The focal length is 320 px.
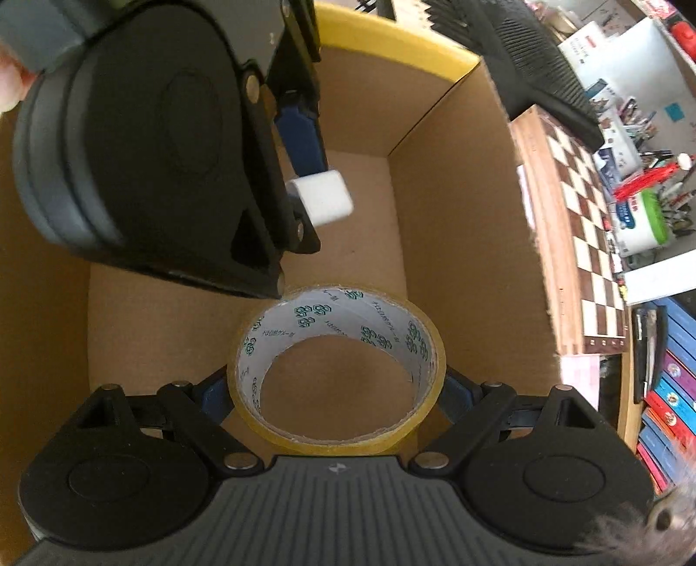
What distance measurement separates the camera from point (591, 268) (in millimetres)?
248

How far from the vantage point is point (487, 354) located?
0.470 feet

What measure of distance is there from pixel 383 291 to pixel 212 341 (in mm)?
99

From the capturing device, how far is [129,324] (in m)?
0.156

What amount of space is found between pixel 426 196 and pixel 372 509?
0.592 ft

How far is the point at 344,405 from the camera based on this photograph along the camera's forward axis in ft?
0.614

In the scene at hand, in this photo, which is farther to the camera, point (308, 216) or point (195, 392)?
point (308, 216)

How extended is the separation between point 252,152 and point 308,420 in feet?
0.507

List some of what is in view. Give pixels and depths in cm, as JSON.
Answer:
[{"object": "tape roll", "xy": [339, 365], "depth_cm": 19.1}]

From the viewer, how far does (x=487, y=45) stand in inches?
12.37

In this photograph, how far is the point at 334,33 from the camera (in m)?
0.117

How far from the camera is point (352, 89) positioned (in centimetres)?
15.9

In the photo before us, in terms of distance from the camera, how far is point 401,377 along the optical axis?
19.9 centimetres

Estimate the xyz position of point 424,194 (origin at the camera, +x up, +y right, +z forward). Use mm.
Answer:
(59, 55, 191)

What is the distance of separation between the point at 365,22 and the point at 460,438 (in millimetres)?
163

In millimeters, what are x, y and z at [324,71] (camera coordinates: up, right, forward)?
(115, -6, 143)

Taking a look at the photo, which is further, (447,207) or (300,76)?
(447,207)

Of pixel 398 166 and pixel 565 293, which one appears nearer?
pixel 398 166
